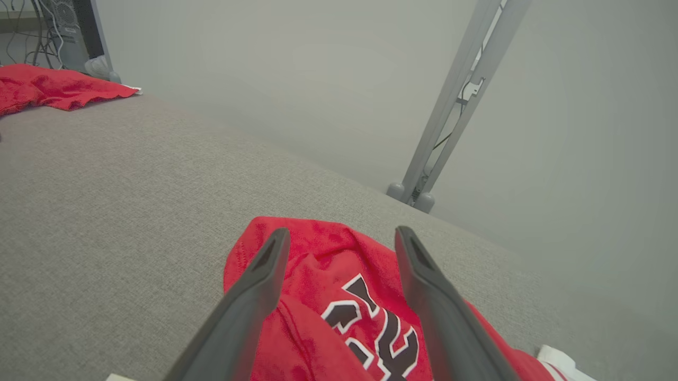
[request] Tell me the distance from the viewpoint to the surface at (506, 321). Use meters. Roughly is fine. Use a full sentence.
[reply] The camera sees the surface at (506, 321) at a depth of 0.23 m.
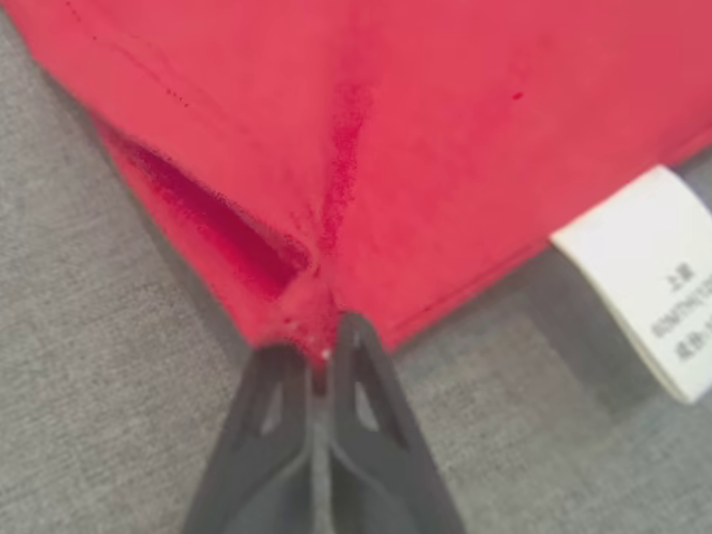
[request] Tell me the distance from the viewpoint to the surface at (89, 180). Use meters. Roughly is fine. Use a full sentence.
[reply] The camera sees the surface at (89, 180) at a depth of 0.14 m.
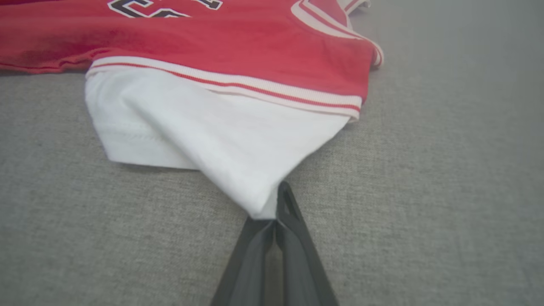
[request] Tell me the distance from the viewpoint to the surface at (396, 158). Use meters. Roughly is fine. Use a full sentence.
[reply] The camera sees the surface at (396, 158) at a depth of 0.11 m.
